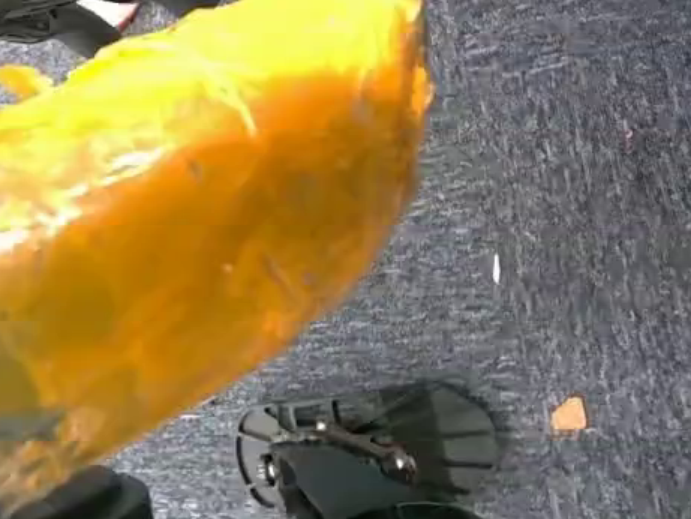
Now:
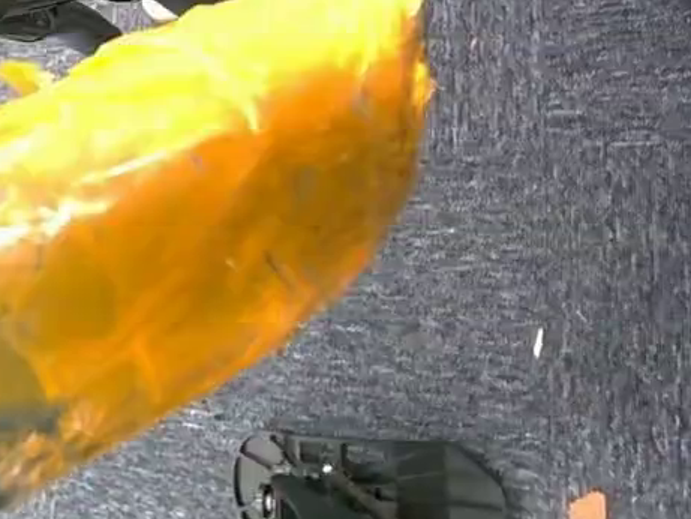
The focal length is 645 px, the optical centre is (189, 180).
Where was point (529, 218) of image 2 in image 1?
[467, 154]
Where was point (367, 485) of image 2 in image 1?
[363, 435]
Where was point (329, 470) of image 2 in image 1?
[324, 427]
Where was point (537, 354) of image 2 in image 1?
[497, 280]
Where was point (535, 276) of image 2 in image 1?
[483, 208]
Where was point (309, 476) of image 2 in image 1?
[307, 438]
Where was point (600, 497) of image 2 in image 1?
[577, 401]
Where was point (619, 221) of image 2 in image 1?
[548, 141]
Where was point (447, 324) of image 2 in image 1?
[410, 269]
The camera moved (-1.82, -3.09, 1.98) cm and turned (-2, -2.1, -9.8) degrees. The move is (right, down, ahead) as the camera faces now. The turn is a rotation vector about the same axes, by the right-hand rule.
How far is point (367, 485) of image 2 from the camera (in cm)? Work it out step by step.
Same point in image 1: (363, 435)
Lens distortion: small
Without the rotation = (363, 435) rotated by (2, 2.1, 9.8) degrees = (342, 439)
Disparity in y = 439 - 485 = -46 px
Pixels from centre = 439 - 180 = 259 px
Depth = (focal length × move down - pixels from centre × move ahead) / disparity = (645 × (-3.09) - 259 × 1.98) / (-46) = (-1993.05 - 512.82) / (-46) = -2505.87 / (-46) = 54.5 cm
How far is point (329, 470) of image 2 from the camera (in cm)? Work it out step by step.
Same point in image 1: (324, 427)
Lens distortion: small
Without the rotation = (324, 427) rotated by (2, 2.1, 9.8) degrees = (305, 424)
Disparity in y = 424 - 470 = -46 px
Pixels from centre = 424 - 180 = 244 px
Depth = (focal length × move down - pixels from centre × move ahead) / disparity = (645 × (-3.09) - 244 × 1.98) / (-46) = (-1993.05 - 483.12) / (-46) = -2476.17 / (-46) = 53.8 cm
